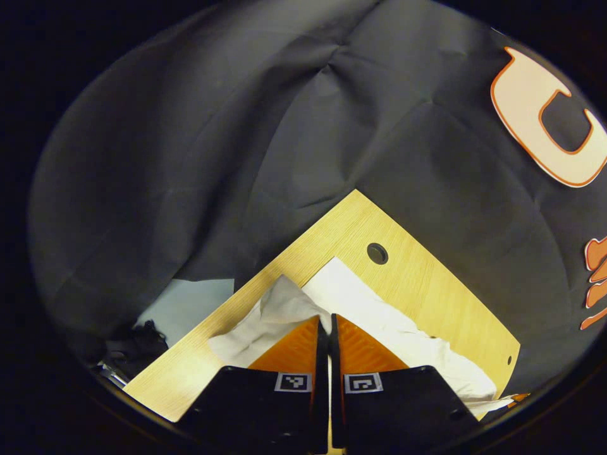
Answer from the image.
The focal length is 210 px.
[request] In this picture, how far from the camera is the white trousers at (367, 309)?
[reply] 314 mm
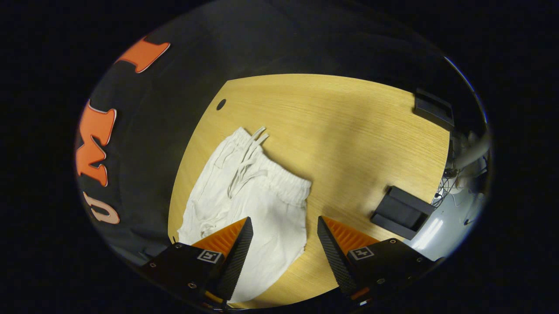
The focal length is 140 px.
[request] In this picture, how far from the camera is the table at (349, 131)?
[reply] 183 mm
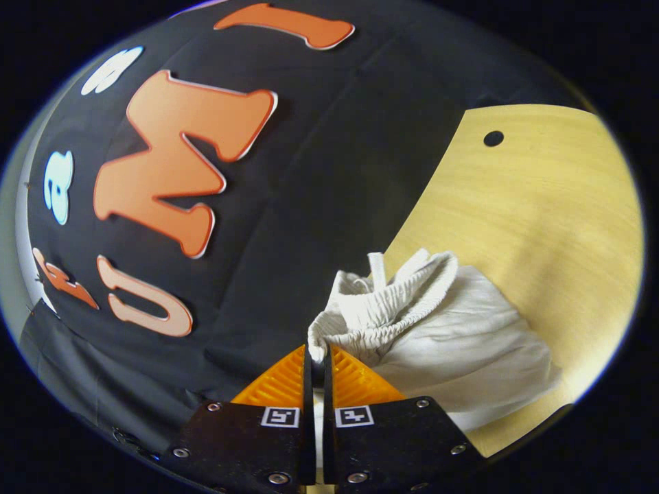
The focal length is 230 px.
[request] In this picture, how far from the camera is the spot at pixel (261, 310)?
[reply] 558 mm
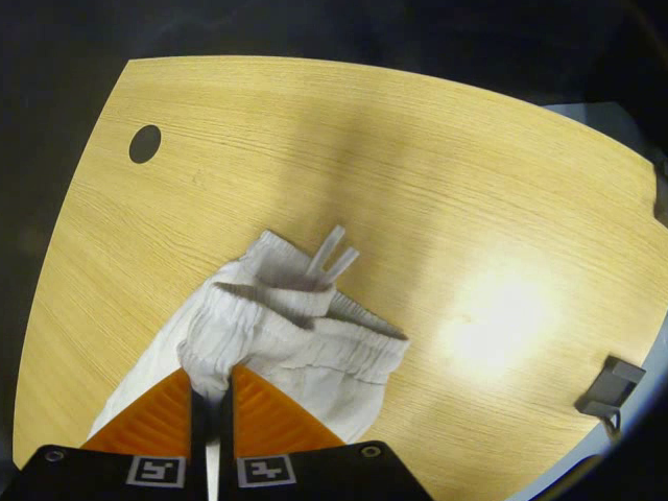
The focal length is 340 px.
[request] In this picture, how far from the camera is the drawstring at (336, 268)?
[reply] 269 mm
